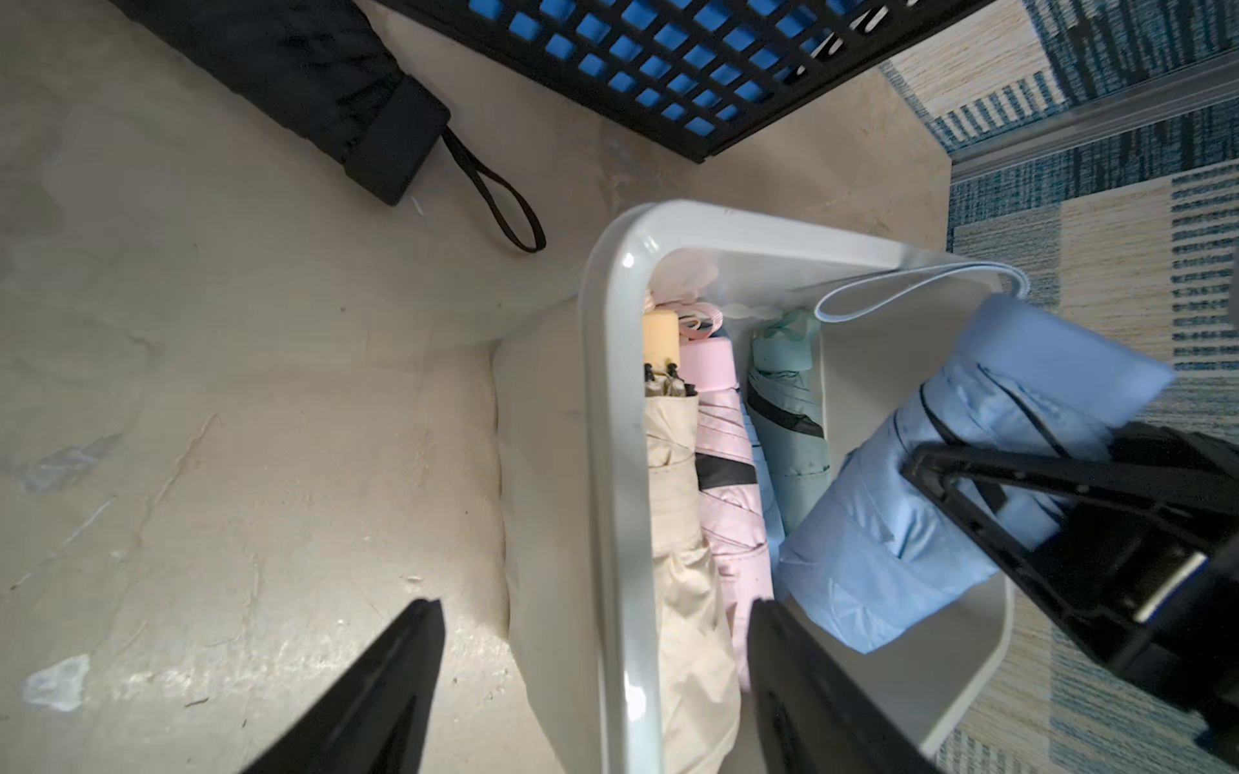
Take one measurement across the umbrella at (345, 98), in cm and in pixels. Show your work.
Physical span ≈ 4.8 cm
Edge pixels: (313, 143), (384, 46)
Span in pixels = √((384 − 313)² + (143 − 46)²) = 120 px
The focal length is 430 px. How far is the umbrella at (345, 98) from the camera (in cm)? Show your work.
Depth = focal length × physical span / span in pixels = 430 × 4.8 / 120 = 17.2 cm
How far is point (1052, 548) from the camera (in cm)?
16.2
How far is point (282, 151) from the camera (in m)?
0.18
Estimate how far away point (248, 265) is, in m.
0.18
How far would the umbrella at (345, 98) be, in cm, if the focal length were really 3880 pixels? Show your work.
Depth = focal length × physical span / span in pixels = 3880 × 4.8 / 120 = 155.2 cm
